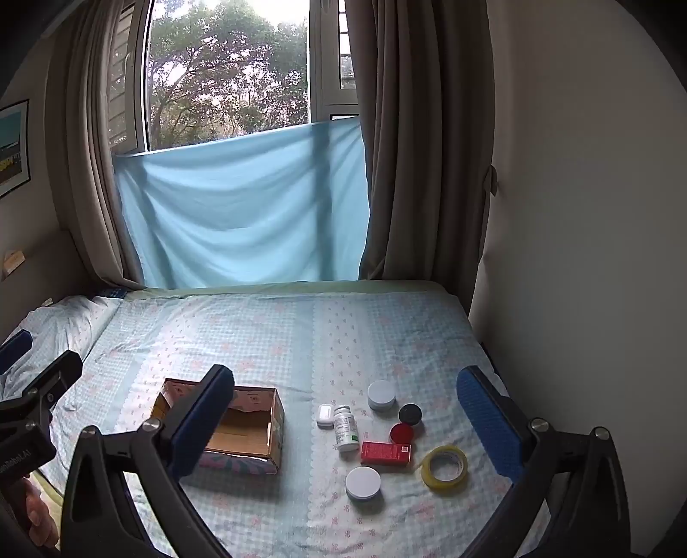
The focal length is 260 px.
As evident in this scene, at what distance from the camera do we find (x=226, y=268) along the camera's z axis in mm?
1196

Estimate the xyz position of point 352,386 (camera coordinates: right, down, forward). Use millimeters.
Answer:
(25, 239, 623)

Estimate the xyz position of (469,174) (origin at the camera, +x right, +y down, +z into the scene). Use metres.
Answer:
(0.463, -0.414, 0.815)

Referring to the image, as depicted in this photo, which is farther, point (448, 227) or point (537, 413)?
point (448, 227)

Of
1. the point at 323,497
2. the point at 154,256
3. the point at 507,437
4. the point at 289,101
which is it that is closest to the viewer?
the point at 507,437

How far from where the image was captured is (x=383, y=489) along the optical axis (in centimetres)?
40.4

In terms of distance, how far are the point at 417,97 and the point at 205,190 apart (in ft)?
3.05

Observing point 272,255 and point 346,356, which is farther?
point 272,255

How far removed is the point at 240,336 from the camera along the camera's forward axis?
78.3 cm

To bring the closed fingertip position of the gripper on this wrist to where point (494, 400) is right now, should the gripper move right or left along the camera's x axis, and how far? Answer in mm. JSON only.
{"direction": "right", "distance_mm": 59}

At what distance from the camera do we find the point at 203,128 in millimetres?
953

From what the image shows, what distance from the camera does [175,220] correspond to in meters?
1.06

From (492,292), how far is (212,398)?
988 millimetres

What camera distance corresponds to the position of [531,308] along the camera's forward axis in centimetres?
64.2

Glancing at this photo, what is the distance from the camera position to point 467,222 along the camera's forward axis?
0.89m

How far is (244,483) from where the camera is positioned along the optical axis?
41.3 centimetres

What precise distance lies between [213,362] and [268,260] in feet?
2.00

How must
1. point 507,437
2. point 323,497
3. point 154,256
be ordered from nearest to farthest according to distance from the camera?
point 507,437 < point 323,497 < point 154,256

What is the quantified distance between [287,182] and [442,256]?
70.1 cm

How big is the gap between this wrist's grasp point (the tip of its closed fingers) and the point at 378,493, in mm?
453

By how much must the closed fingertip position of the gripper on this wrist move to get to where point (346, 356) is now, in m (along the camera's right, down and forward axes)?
(0.011, 0.147, 0.576)

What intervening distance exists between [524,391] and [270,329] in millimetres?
833

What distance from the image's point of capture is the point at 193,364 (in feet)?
2.24

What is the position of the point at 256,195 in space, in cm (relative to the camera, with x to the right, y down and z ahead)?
(-36.2, -40.0, 103.6)

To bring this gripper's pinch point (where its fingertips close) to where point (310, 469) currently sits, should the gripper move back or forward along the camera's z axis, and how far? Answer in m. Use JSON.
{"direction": "forward", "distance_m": 0.321}

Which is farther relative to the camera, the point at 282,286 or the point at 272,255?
the point at 272,255

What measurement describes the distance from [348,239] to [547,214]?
82.4 cm
